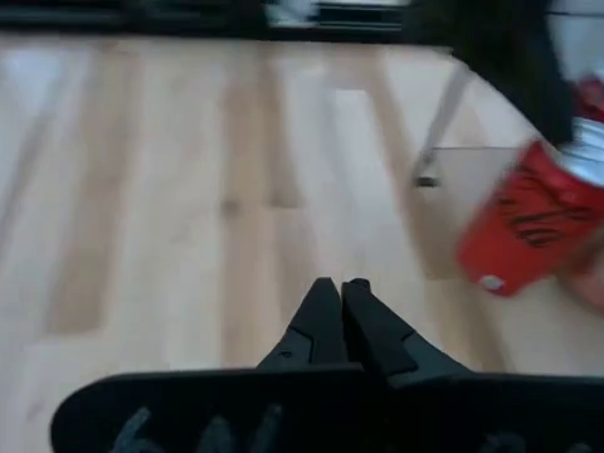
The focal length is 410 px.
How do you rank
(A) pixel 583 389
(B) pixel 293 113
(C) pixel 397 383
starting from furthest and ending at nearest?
(B) pixel 293 113, (C) pixel 397 383, (A) pixel 583 389

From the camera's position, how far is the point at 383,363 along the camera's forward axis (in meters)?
0.067

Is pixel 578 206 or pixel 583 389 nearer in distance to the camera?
pixel 583 389

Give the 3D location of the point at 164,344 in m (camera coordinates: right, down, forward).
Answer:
(-0.101, 0.086, 0.299)

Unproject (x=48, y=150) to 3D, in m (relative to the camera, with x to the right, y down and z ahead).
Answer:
(-0.248, -0.074, 0.399)

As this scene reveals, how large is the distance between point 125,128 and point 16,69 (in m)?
0.168

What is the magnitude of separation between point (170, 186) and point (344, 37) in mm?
339

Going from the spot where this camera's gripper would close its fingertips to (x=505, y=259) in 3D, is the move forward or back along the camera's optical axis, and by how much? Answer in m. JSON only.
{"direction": "forward", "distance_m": 0.165}

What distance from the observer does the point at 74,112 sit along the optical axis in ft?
1.423

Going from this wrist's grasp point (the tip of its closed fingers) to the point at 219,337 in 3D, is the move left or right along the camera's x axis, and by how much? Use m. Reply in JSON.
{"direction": "left", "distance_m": 0.073}

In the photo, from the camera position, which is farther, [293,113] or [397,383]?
[293,113]

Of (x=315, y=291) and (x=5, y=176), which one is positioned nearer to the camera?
(x=315, y=291)

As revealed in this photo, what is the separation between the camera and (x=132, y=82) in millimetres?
472

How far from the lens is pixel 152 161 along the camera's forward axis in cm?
40.3

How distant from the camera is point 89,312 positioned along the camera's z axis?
0.306 meters

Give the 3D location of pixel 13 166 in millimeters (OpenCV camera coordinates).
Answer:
(-272, -56, 383)

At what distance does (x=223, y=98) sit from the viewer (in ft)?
1.539

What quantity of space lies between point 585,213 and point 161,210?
1.046ft

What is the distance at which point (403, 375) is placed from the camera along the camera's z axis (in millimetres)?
61

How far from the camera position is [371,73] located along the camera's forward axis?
52.7 centimetres

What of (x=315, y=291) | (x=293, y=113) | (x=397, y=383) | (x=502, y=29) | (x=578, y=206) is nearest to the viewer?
(x=397, y=383)

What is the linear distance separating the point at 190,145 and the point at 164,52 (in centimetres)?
17.4

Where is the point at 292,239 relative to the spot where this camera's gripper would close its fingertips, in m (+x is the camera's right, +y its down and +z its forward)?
(-0.020, -0.008, 0.256)

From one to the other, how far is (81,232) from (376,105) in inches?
13.68

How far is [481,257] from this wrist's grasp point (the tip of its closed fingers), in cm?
21.7

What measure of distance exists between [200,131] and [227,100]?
6.0 cm

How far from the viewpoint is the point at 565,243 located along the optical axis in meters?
0.245
